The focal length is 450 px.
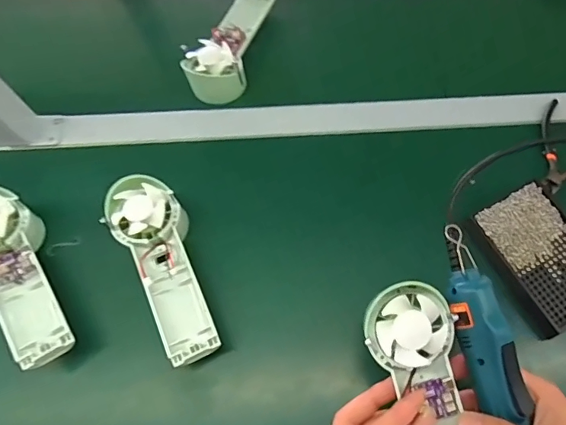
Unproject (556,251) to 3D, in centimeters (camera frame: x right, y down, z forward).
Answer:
(26.9, 3.9, 40.9)

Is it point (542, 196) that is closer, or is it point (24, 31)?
point (542, 196)

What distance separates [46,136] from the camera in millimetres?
547

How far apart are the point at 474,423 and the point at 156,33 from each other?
3.006 feet

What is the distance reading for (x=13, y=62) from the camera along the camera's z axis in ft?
6.545

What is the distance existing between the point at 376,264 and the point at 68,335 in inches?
17.24

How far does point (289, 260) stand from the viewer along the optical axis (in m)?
0.732

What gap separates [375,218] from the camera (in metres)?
0.687

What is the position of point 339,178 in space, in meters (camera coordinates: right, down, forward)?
(0.090, -0.052, 0.692)

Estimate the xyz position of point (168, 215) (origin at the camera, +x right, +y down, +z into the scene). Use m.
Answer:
(-0.104, 0.002, 0.457)

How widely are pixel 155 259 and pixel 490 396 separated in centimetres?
31.4

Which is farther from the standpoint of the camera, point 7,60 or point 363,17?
point 7,60

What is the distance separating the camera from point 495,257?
413 millimetres

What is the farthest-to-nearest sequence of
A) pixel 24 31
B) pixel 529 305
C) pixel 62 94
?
1. pixel 62 94
2. pixel 24 31
3. pixel 529 305

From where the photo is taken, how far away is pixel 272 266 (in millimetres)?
735

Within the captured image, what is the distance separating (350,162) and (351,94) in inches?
13.46

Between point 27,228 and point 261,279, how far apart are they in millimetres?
347

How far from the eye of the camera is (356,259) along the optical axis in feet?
2.344

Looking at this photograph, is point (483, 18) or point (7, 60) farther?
point (7, 60)

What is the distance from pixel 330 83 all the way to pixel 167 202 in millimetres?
592

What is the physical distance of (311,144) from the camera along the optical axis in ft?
2.239

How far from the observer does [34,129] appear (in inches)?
21.24

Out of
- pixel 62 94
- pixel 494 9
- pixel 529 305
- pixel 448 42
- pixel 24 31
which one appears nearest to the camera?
pixel 529 305
